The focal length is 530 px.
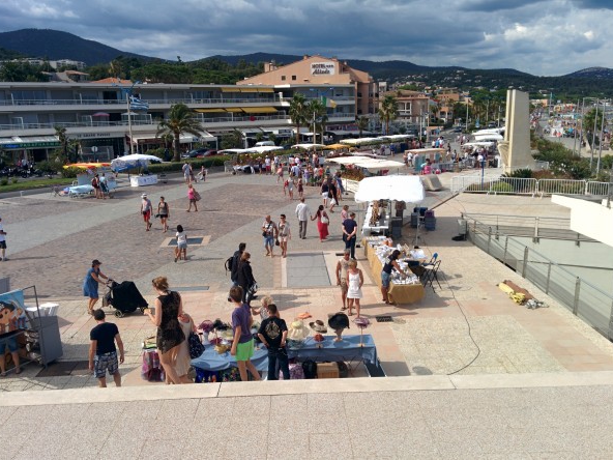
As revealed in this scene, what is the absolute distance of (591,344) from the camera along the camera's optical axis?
8595 mm

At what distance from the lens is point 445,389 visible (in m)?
5.80

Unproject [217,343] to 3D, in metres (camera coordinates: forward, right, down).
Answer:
(7.65, -1.29, 1.65)

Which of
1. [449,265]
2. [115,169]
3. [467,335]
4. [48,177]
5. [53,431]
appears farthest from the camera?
[48,177]

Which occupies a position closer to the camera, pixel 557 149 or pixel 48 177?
pixel 48 177

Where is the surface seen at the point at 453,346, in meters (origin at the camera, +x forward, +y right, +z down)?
(8.62, 2.39, 1.90)

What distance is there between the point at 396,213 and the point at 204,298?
9024 millimetres

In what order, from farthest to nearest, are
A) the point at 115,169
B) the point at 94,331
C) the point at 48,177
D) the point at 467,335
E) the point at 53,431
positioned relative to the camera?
1. the point at 48,177
2. the point at 115,169
3. the point at 467,335
4. the point at 94,331
5. the point at 53,431

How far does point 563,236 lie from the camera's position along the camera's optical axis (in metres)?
18.0

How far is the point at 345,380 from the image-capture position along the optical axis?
604 cm

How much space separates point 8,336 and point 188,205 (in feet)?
52.2

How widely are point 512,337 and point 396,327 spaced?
1.95 meters

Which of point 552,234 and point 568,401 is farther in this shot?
point 552,234

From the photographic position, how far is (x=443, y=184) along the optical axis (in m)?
29.5

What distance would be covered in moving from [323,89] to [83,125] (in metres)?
37.2

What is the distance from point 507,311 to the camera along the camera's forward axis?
10.2m

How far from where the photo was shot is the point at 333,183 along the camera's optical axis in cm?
2333

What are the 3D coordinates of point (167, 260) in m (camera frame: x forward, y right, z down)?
(14.66, -3.87, 0.85)

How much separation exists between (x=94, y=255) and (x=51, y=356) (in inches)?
299

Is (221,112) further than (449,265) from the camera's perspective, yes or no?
Yes

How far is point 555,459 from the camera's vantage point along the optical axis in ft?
15.1

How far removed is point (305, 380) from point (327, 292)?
18.0 ft

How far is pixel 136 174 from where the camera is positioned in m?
35.1
